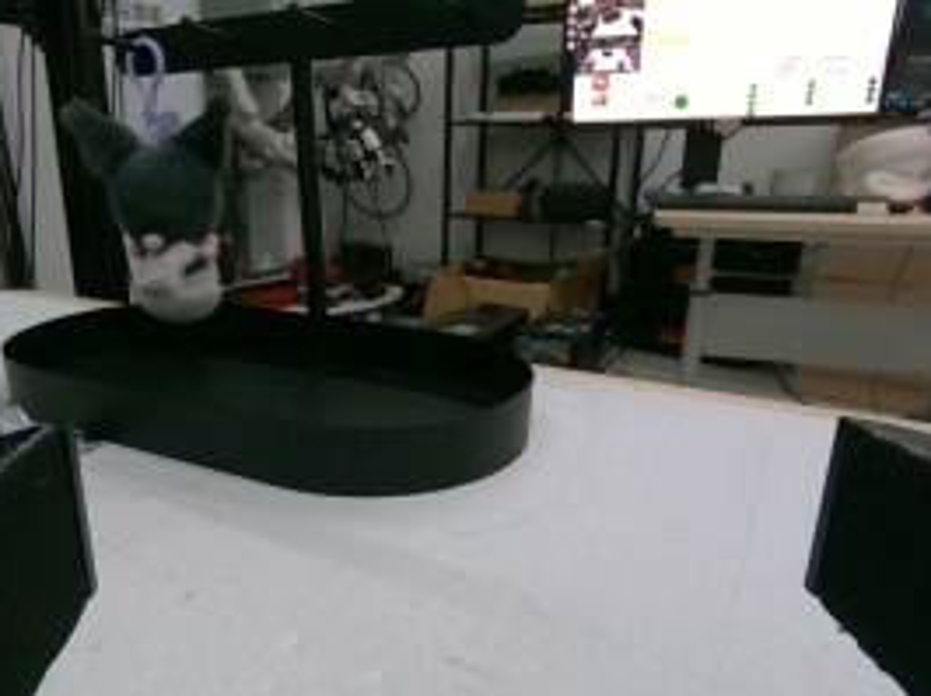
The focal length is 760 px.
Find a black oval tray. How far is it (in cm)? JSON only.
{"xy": [334, 407], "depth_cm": 39.9}
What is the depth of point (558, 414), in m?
0.39
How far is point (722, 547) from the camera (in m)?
0.26
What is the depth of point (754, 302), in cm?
170.7
